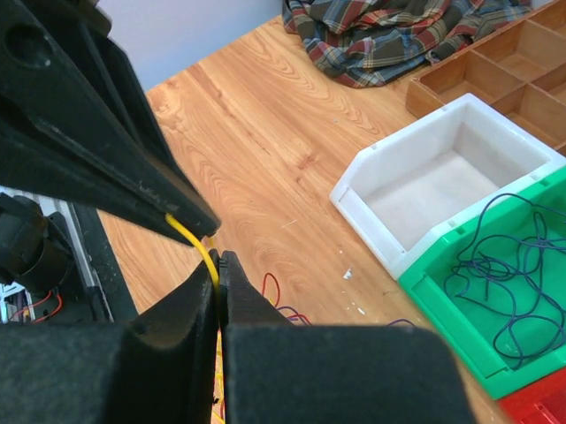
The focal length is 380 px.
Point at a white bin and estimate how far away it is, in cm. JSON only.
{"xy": [419, 183], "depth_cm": 45.1}
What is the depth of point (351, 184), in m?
0.422
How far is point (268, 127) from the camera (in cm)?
56.4
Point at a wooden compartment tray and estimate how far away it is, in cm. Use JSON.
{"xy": [518, 79], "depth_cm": 43.9}
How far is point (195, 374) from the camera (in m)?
0.058
